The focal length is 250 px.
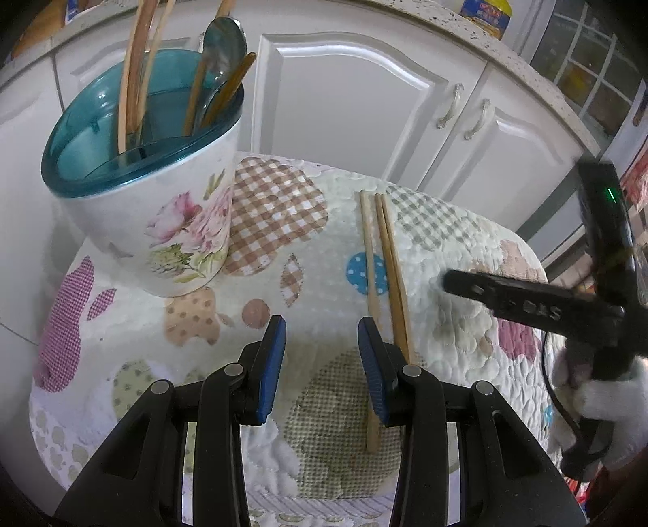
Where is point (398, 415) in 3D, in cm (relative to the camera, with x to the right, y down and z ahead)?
(2.5, 4.7, 6.6)

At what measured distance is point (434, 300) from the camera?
0.665 feet

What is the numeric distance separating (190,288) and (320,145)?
15.63 inches

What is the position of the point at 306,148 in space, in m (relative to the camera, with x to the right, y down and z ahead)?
(-0.028, -0.231, 0.459)

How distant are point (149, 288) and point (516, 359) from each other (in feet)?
1.087

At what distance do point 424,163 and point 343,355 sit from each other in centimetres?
47.3

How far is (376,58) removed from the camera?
0.968 feet

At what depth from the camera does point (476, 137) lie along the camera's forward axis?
39.9 cm

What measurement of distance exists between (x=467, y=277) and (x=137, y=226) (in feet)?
0.662

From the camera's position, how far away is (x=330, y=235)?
216mm

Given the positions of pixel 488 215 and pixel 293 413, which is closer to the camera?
pixel 293 413

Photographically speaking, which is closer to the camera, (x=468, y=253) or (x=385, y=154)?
(x=468, y=253)

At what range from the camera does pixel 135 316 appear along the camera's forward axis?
14.2 cm

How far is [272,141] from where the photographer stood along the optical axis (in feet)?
1.446

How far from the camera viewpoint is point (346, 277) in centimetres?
19.7

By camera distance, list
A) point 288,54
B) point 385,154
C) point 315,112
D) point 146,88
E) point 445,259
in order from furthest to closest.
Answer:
point 385,154 → point 315,112 → point 288,54 → point 445,259 → point 146,88

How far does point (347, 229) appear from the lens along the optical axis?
0.224m

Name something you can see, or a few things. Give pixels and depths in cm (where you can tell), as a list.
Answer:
- yellow bottle (484, 11)
- quilted patchwork cloth (324, 227): 22.0 cm
- metal spoon (221, 45)
